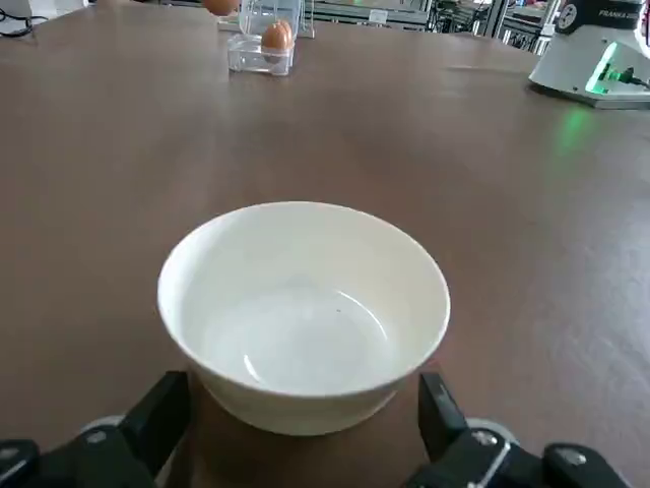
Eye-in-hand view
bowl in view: 1
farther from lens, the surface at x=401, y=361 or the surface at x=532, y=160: The surface at x=532, y=160
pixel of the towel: Can't see any towel
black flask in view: 0
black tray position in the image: Black tray not visible
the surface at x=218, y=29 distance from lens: 35.9 inches
